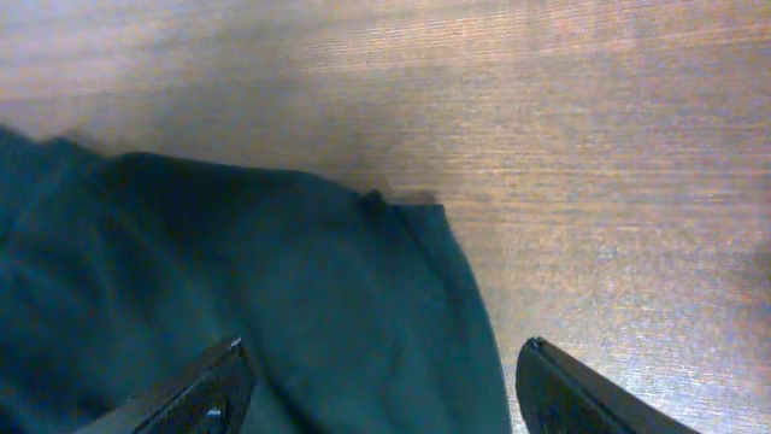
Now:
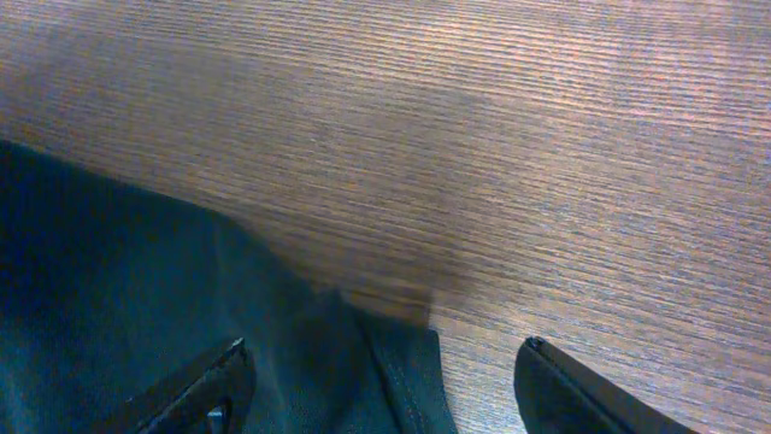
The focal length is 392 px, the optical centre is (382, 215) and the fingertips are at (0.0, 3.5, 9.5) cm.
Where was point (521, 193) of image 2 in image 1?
[480, 117]
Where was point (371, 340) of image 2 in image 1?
[403, 221]
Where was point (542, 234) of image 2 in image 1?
[498, 138]
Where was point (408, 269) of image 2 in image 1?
[419, 177]
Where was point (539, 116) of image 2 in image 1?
[483, 68]
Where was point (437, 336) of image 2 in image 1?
[443, 207]
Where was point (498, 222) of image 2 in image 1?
[469, 137]
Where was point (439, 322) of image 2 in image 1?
[444, 203]
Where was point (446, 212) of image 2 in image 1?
[436, 139]
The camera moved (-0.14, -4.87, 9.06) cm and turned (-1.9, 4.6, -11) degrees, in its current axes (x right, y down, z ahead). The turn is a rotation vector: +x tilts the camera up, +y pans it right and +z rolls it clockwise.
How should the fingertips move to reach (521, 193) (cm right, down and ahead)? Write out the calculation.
In image 1: (480, 117)
Lens distortion: small
With the camera's turn undone = (480, 117) rotated by (1.9, -4.6, 11) degrees = (466, 122)
Parallax in y = 122 - 193 = -71 px
Pixels from centre = 122 - 215 = -93 px
Depth = (focal length * move down - pixels from centre * move ahead) / parallax = (392 * (-4.87) - (-93) * 9.06) / (-71) = (-1909.04 - (-842.58)) / (-71) = -1066.46 / (-71) = 15.0 cm
Right of the camera = (x - centre x) * depth / focal length = (521 - 382) * 15.0 / 392 = 5.3 cm
Down from the camera = (y - centre y) * depth / focal length = (193 - 215) * 15.0 / 392 = -0.8 cm
Offset = (right, down, depth) - fingertips = (5.3, -0.8, 15.0) - (0.0, 3.5, 9.5) = (5.3, -4.3, 5.5) cm
Between the fingers? no
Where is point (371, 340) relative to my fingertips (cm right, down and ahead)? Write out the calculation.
In image 1: (403, 221)
Lens distortion: small
With the camera's turn undone = (403, 221) rotated by (1.9, -4.6, 11) degrees = (371, 209)
Parallax in y = 209 - 340 = -131 px
Pixels from centre = 209 - 215 = -6 px
Depth = (focal length * move down - pixels from centre * move ahead) / parallax = (392 * (-4.87) - (-6) * 9.06) / (-131) = (-1909.04 - (-54.36)) / (-131) = -1854.68 / (-131) = 14.2 cm
Right of the camera = (x - centre x) * depth / focal length = (371 - 382) * 14.2 / 392 = -0.4 cm
Down from the camera = (y - centre y) * depth / focal length = (340 - 215) * 14.2 / 392 = 4.5 cm
Offset = (right, down, depth) - fingertips = (-0.4, 4.5, 14.2) - (0.0, 3.5, 9.5) = (-0.4, 1.0, 4.7) cm
Between the fingers? no
